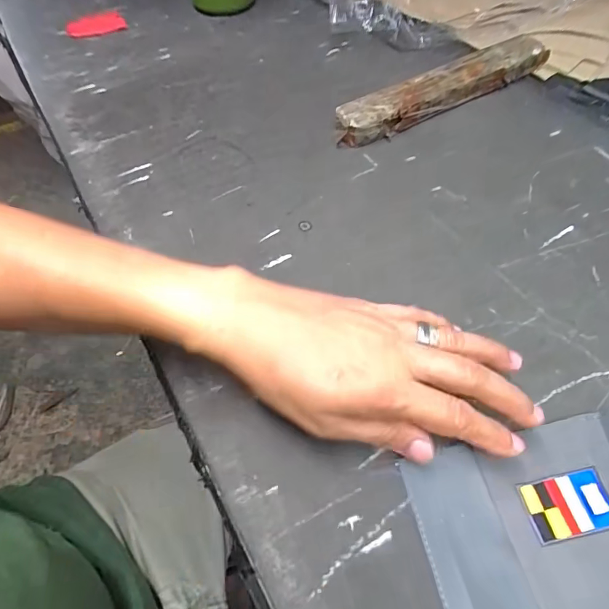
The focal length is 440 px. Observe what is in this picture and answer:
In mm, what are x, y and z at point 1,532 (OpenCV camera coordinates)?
(-206, 155, 296)

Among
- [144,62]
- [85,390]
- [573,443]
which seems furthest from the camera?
[85,390]

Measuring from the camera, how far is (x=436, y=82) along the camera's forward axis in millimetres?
464

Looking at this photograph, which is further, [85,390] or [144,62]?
[85,390]

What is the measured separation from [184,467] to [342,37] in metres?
0.564

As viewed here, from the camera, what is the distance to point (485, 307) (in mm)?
338

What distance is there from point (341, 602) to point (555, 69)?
628 millimetres

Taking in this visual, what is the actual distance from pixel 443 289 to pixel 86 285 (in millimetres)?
259

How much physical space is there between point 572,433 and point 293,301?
7.67 inches

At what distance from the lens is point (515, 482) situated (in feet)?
0.848

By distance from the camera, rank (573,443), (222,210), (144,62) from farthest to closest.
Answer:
(144,62), (222,210), (573,443)

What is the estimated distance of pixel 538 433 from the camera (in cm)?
27.3

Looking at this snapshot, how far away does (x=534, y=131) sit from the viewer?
0.458 metres

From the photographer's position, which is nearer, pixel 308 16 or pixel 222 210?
pixel 222 210

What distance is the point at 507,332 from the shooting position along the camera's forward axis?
0.324m

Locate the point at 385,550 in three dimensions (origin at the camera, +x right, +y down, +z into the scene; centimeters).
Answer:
(4.5, 13.8, 24.4)

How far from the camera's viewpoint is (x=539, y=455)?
10.48 inches

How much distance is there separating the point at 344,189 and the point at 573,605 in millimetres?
347

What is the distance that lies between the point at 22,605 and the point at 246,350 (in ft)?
0.672

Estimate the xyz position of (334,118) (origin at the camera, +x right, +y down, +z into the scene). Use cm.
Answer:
(3.2, -19.5, 45.7)

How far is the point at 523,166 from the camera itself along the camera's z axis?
42.8 cm

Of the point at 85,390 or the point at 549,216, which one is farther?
the point at 85,390

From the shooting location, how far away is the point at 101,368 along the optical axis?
127.9 centimetres
